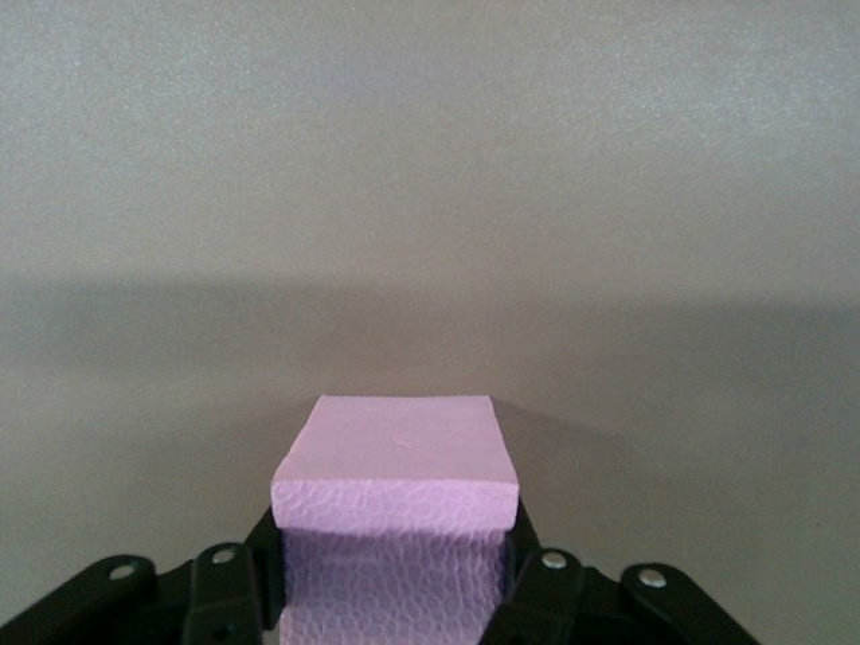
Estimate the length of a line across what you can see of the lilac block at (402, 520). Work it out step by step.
Real span ≈ 5.5 cm
Opposite edges: (276, 520), (513, 520)
Span in the image = 513 - 276 = 237 px
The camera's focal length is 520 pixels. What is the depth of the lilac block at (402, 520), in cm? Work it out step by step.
Depth = focal length × real span / span in the image = 520 × 5.5 / 237 = 12.1 cm
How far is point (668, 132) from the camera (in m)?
0.157
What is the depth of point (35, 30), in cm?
15.3
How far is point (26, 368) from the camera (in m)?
0.177
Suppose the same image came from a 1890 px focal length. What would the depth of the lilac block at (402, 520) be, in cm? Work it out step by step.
Depth = focal length × real span / span in the image = 1890 × 5.5 / 237 = 43.9 cm
